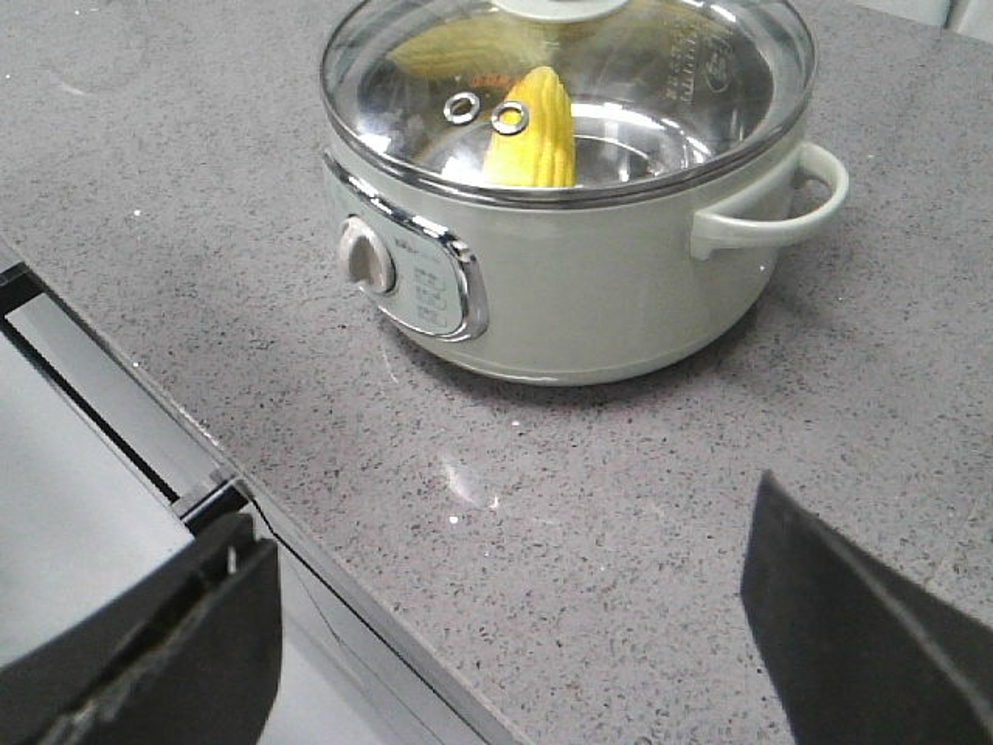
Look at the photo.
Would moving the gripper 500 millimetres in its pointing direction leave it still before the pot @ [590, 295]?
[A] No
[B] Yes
A
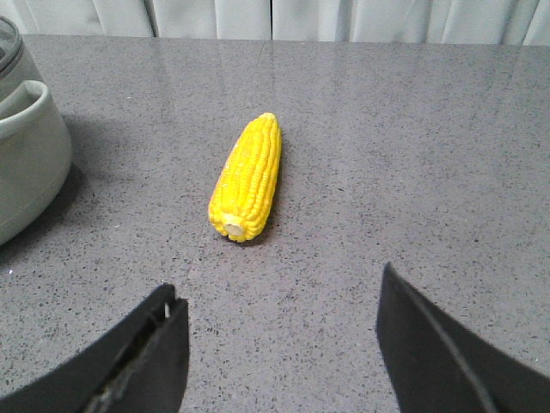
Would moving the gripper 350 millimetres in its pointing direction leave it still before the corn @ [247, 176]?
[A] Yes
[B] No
B
